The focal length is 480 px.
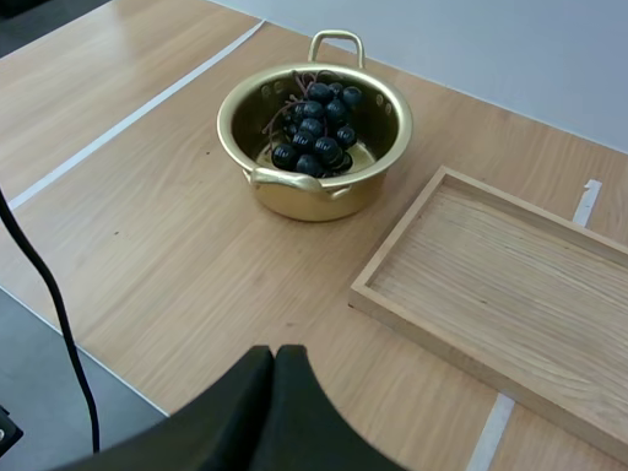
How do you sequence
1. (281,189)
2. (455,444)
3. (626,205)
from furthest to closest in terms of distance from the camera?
(626,205) > (281,189) > (455,444)

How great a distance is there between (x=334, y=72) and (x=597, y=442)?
1.200 ft

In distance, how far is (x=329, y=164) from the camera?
384 millimetres

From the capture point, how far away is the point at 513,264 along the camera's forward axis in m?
0.384

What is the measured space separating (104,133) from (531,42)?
1.456 ft

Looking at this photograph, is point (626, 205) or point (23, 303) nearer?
point (23, 303)

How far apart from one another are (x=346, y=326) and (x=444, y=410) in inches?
3.60

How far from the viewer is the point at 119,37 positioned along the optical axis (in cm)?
61.9

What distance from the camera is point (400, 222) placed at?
393 millimetres

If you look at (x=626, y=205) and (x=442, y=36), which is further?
(x=442, y=36)

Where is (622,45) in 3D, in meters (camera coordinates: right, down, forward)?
(0.277, -0.170, 0.413)

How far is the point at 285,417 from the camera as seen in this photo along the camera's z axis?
0.079 metres

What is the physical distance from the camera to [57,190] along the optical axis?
17.89 inches

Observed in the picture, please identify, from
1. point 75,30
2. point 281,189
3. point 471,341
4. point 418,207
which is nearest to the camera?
point 471,341

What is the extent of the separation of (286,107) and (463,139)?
0.186 m

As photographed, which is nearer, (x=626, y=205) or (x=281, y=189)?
(x=281, y=189)

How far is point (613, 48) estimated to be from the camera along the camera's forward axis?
419 mm

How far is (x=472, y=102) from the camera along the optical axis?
0.529 meters

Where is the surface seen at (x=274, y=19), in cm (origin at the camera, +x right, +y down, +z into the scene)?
(-5.2, -28.7, 62.9)

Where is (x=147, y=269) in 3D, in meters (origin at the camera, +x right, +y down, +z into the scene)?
(-0.137, 0.028, 0.398)

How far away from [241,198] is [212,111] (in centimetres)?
13.7

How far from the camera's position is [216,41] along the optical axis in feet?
2.000

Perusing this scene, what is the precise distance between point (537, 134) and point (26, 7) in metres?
2.280
